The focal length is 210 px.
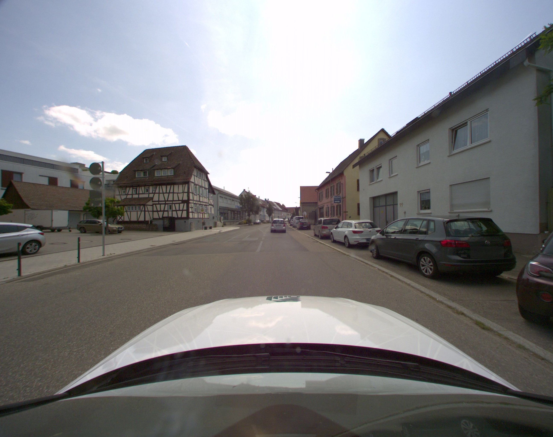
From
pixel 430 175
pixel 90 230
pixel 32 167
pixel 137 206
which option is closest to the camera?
pixel 430 175

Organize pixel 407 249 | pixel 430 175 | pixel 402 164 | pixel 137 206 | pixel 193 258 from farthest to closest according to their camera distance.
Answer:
pixel 137 206 → pixel 402 164 → pixel 430 175 → pixel 193 258 → pixel 407 249

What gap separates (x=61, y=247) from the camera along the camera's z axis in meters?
11.2

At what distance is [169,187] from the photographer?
27634 millimetres

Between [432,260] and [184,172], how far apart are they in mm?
28484

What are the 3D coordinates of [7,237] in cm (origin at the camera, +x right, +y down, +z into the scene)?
(-1128, 82, 856)

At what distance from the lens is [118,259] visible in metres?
8.50

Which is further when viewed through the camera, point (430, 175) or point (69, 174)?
point (69, 174)

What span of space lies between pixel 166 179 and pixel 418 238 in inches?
1164

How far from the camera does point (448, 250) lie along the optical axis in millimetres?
4702

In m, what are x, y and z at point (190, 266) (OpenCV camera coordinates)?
(-2.88, 1.56, 6.63)

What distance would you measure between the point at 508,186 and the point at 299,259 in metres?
8.66

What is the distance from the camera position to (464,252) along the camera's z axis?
181 inches

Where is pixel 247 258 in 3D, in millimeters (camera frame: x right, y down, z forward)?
(-1236, 1537, 7812)

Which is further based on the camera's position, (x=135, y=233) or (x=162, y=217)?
(x=162, y=217)

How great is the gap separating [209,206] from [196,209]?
5442 mm

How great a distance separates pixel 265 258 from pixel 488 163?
33.4 ft

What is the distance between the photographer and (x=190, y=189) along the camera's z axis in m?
27.5

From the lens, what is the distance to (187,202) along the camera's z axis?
27085 mm

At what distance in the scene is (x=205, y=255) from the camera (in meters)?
8.98

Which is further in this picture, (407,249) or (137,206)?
(137,206)

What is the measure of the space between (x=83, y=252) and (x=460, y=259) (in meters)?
14.8

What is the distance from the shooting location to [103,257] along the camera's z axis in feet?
30.6
